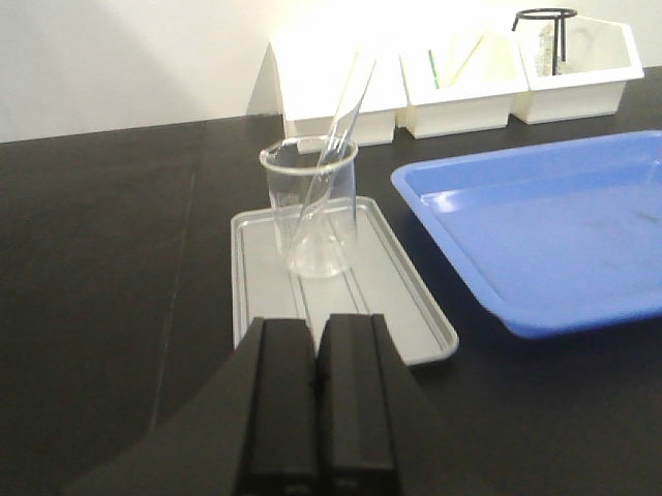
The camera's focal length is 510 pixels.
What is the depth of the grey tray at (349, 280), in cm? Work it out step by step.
True size ~ 14.7 cm
Opposite edges: (233, 284), (420, 279)
Size in pixels = sqrt((420 - 233)**2 + (284 - 279)**2) = 187 px
Depth = focal length * true size / size in pixels = 510 * 14.7 / 187 = 40.1 cm
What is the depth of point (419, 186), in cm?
52.4
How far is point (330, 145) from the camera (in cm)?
41.6
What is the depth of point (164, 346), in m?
0.358
